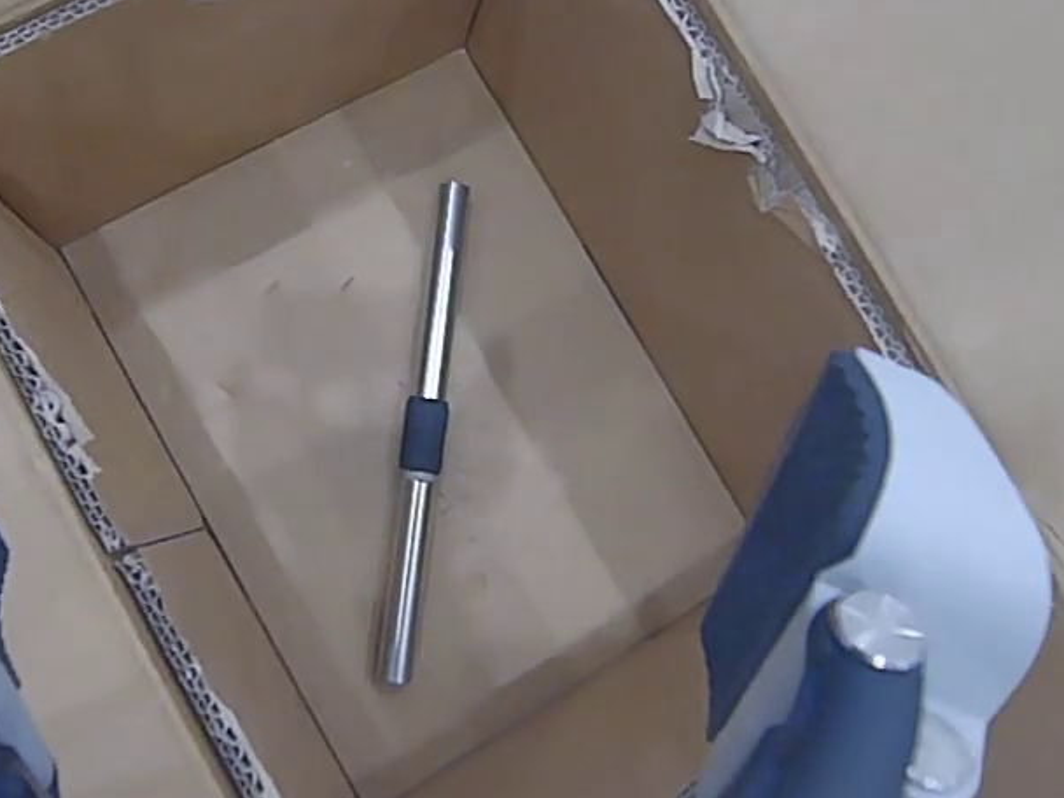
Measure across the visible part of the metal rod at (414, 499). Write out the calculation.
Actual span ≈ 22.1 cm
Edges: (390, 686), (456, 183)
Span in pixels = sqrt((456 - 390)^2 + (686 - 183)^2) = 507 px
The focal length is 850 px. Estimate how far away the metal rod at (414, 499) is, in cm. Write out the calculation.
Distance from the camera = focal length * actual span / span in pixels = 850 * 22.1 / 507 = 37.1 cm
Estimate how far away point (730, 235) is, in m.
0.294
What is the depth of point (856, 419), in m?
0.088
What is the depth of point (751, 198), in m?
0.273
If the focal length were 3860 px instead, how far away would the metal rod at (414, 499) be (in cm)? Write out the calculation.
Distance from the camera = focal length * actual span / span in pixels = 3860 * 22.1 / 507 = 168.3 cm
